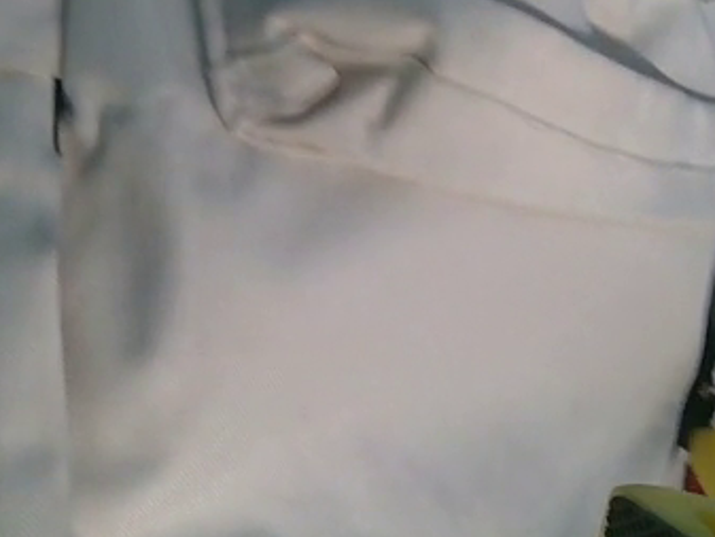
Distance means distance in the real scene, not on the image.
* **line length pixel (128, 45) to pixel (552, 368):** 17.1 cm
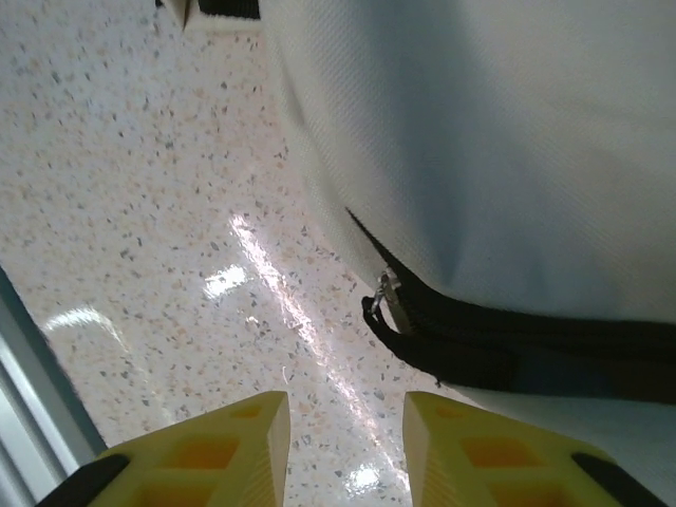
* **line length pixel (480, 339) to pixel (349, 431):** 8.5 cm
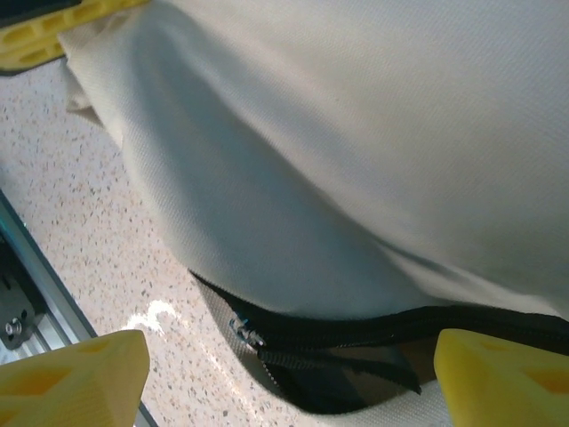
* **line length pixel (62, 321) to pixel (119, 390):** 27.1 cm
